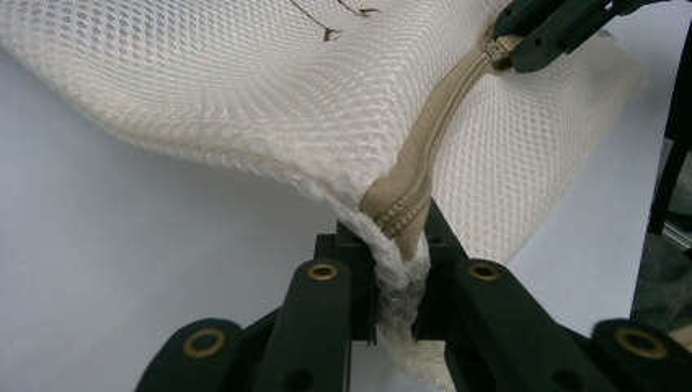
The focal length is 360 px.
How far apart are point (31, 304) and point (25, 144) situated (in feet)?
0.206

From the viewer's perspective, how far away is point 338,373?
0.154ft

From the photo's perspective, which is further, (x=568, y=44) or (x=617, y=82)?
(x=617, y=82)

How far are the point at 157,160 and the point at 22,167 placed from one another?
43 millimetres

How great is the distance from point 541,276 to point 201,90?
161 mm

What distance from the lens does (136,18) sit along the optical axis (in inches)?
5.33

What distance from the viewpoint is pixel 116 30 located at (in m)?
0.127

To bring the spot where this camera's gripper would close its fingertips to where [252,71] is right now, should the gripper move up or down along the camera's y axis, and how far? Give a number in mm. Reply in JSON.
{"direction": "up", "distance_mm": 64}

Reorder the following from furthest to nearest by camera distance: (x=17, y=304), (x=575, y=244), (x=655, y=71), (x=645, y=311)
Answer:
(x=655, y=71)
(x=645, y=311)
(x=575, y=244)
(x=17, y=304)

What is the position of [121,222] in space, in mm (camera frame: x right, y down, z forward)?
(-78, 9, 122)

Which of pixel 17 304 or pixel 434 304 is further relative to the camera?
pixel 17 304

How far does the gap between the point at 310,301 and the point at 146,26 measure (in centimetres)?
13.5

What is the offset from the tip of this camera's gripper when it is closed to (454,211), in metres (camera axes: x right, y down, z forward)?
(0.031, -0.002, 0.018)

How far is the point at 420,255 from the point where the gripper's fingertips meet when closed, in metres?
0.038

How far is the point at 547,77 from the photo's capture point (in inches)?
7.75

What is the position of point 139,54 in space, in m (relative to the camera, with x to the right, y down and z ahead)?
(-0.078, -0.053, 0.132)

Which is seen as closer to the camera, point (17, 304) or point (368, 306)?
point (368, 306)

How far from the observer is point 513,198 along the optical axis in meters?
0.156

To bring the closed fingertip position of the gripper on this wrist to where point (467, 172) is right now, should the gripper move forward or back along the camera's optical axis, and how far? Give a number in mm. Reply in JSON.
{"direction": "forward", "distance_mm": 40}

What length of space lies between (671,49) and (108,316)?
1.376 feet

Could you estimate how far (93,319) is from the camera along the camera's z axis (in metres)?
0.105

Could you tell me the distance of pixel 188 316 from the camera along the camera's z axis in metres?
0.112

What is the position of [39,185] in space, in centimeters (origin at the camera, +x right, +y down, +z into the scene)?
(-10.7, -0.4, 12.3)

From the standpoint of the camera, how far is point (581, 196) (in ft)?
0.605

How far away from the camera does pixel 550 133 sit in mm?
183

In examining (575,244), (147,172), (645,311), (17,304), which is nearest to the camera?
(17,304)

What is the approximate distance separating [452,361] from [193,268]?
8.9 cm
